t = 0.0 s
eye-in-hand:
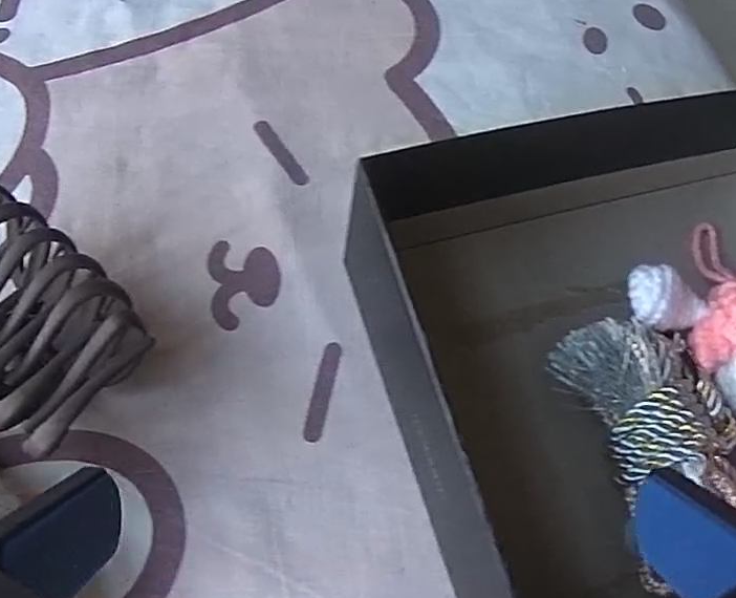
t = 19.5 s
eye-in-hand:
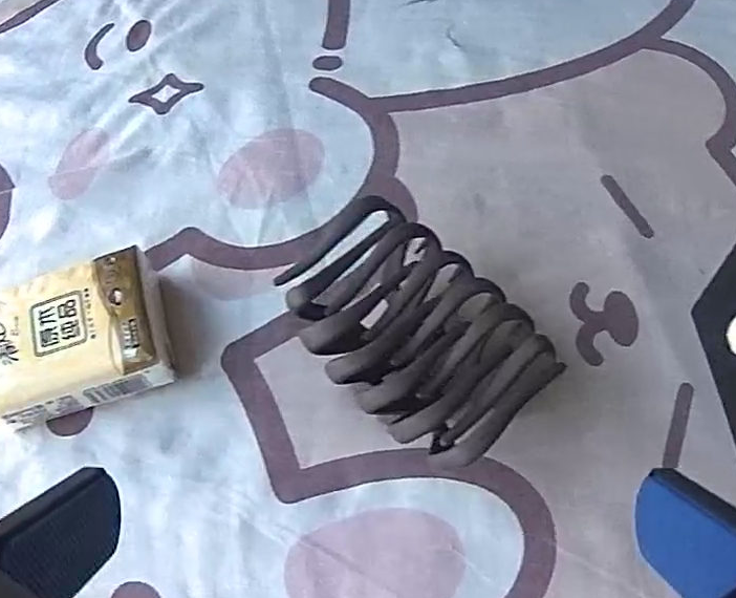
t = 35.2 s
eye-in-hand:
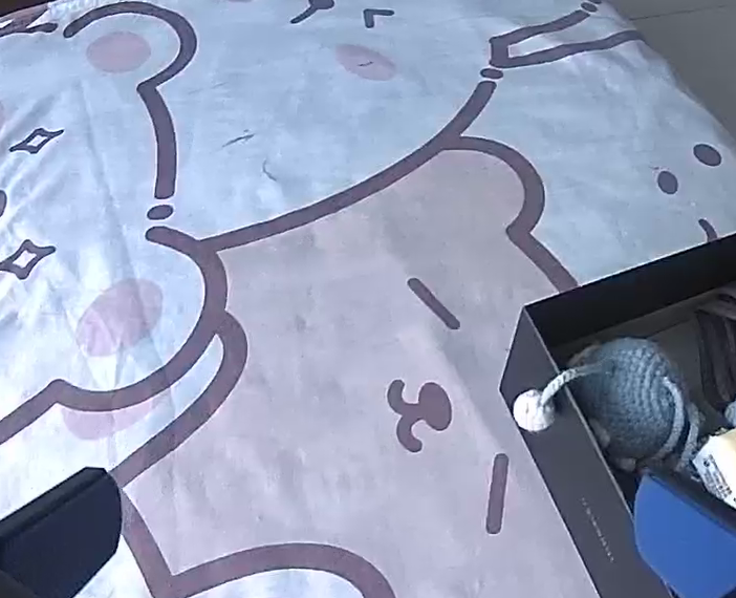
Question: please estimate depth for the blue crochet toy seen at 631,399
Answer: The camera is 30.0 centimeters from the blue crochet toy seen at 631,399.

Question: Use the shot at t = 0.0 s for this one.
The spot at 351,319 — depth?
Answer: It's 31.0 centimeters away.

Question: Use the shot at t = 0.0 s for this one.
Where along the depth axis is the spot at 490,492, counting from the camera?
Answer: That's 28.6 centimeters.

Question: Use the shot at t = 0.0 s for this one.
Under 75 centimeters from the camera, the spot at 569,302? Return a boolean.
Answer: true

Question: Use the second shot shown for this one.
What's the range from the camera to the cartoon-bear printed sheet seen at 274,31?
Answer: That's 39.6 centimeters.

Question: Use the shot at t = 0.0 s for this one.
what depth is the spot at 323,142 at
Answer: Looks like 34.5 centimeters.

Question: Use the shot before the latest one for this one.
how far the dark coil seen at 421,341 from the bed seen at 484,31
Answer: Estimated: 20.6 centimeters.

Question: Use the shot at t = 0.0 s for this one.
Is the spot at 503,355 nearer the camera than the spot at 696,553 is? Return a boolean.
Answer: false

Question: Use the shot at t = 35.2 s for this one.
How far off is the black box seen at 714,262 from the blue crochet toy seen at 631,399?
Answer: ~8.9 centimeters

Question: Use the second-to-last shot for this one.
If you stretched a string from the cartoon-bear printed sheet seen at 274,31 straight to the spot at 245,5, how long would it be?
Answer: It's about 3.0 centimeters.

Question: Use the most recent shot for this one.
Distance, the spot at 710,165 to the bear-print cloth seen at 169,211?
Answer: About 33.0 centimeters.

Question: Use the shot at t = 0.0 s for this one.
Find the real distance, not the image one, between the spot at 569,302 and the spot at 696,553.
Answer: Roughly 22.0 centimeters in a straight line.

